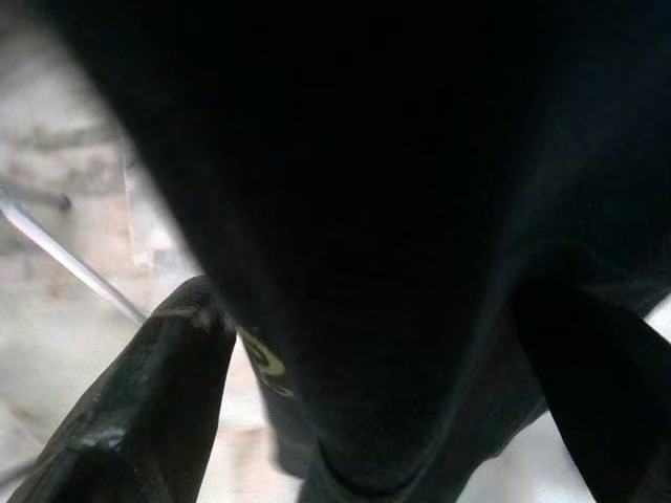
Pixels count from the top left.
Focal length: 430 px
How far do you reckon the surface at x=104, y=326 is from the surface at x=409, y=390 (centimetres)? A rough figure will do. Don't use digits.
eighty-eight centimetres
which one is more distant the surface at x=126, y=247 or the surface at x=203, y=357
the surface at x=126, y=247
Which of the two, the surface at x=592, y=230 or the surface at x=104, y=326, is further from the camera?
the surface at x=104, y=326
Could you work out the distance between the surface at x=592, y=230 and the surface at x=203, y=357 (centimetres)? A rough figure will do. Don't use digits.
eight centimetres
